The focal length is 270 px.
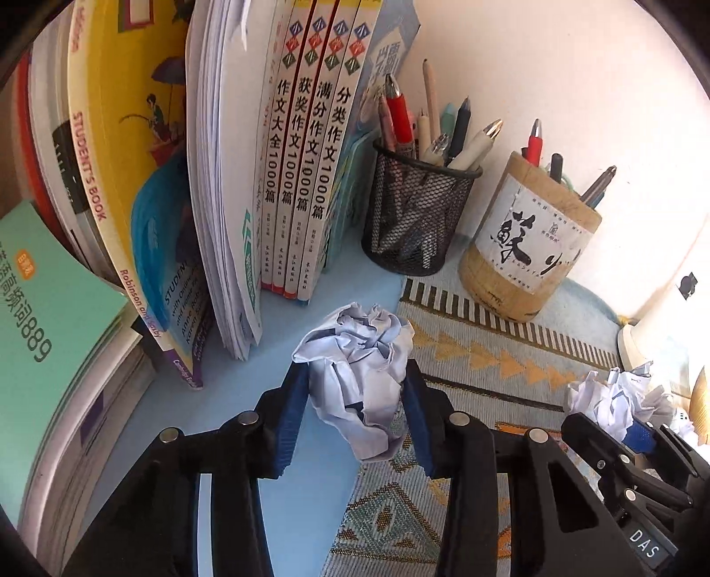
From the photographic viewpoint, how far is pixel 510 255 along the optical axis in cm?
18.0

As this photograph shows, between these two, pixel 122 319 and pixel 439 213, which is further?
pixel 439 213

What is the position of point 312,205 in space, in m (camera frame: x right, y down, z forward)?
(-0.019, -0.044, 0.128)

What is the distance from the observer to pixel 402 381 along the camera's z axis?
4.09 inches

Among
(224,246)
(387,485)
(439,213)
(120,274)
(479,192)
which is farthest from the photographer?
(479,192)

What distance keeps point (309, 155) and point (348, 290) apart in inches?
4.31

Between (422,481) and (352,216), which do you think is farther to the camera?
(352,216)

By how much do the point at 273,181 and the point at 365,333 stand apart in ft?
0.281

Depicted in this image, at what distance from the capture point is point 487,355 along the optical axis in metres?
0.180

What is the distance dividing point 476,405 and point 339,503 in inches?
4.03

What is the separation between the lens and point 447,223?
8.17 inches

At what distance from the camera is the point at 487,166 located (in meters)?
0.217

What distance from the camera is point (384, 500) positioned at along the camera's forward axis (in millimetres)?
104

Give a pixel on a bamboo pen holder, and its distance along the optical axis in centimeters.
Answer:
(528, 249), 16.8 centimeters

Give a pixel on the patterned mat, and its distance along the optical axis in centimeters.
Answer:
[488, 355], 18.0 centimeters

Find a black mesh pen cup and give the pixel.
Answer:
(413,213)

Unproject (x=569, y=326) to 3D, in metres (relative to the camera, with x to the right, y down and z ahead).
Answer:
(0.235, 0.032, 0.225)

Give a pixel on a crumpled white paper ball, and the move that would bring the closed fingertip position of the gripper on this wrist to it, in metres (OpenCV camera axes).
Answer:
(360,342), offset (0.004, -0.017, -0.025)

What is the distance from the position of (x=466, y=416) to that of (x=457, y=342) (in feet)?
0.390

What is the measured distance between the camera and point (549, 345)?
0.655 ft

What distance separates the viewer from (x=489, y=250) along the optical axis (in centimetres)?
19.6
